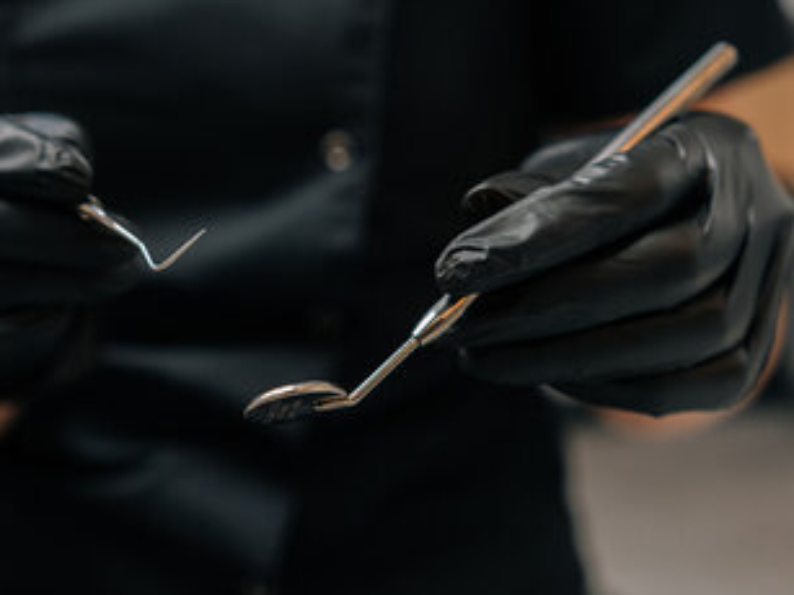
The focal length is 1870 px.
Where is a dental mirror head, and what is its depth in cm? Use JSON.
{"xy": [293, 402], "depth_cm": 43.7}
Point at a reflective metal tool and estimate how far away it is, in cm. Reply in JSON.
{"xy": [451, 309], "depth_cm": 43.9}
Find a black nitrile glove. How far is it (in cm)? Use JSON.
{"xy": [629, 270], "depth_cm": 43.7}
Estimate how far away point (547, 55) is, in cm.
62.7
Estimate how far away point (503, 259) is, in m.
0.421
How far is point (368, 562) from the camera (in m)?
0.625
